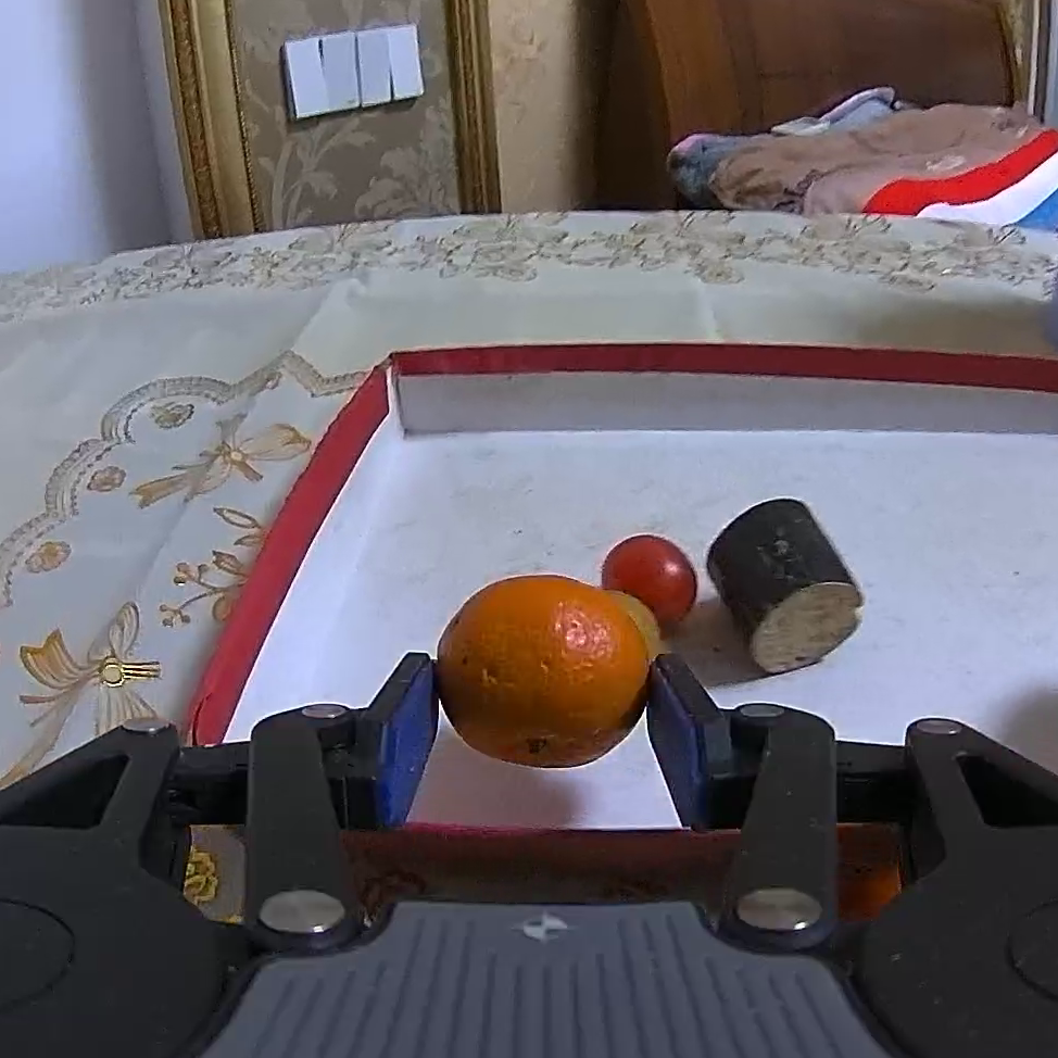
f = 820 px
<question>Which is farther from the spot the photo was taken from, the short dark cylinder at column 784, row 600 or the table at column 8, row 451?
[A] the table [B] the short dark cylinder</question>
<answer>A</answer>
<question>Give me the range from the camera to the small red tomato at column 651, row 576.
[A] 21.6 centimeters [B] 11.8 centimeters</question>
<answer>A</answer>
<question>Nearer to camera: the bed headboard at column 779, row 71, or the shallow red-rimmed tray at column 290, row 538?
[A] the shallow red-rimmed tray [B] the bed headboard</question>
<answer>A</answer>
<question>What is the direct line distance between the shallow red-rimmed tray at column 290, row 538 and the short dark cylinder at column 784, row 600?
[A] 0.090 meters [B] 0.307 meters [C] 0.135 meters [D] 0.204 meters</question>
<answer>C</answer>
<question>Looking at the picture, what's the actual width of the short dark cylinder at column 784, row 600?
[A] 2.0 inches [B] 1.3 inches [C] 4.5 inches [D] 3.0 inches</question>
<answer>B</answer>
